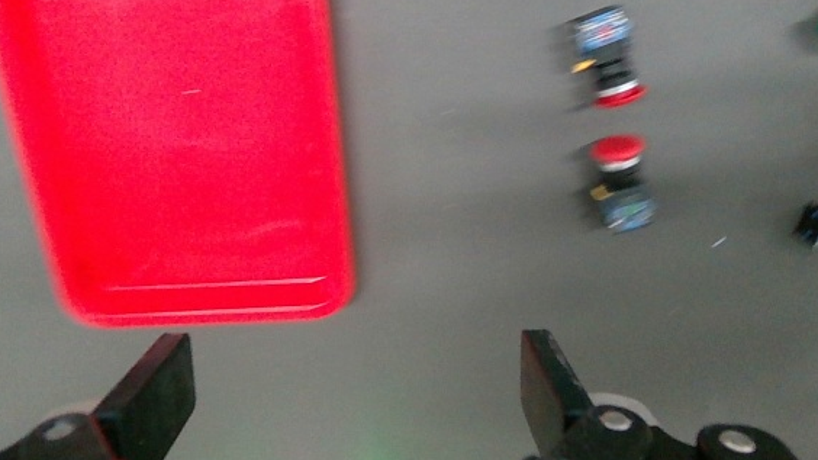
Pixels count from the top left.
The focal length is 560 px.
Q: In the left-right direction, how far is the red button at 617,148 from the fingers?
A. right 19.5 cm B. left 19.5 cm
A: A
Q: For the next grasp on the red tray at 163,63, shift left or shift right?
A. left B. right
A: A
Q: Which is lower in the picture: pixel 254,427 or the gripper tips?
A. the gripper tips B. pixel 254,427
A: B
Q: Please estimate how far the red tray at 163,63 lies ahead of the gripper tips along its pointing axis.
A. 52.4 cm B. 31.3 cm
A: B
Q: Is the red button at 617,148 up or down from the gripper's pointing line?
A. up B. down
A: A
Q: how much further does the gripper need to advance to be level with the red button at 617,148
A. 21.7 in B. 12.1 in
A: B
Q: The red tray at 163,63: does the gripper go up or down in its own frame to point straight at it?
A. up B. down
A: A
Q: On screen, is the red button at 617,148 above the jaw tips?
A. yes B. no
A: A
